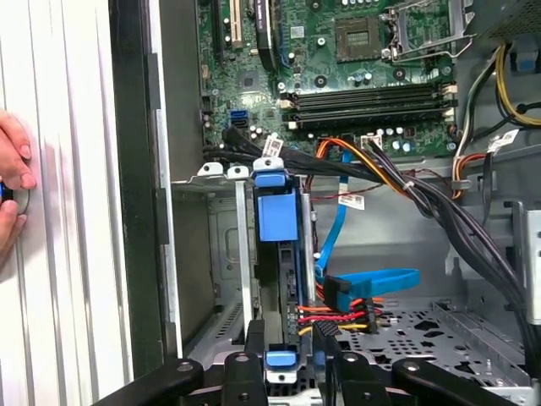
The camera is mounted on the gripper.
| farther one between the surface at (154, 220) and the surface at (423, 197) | surface at (423, 197) |
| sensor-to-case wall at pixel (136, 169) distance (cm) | 18.4 |
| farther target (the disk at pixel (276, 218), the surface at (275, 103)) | surface at (275, 103) |
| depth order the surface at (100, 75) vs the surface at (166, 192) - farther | surface at (100, 75) |
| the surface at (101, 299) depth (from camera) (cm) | 37.5 |
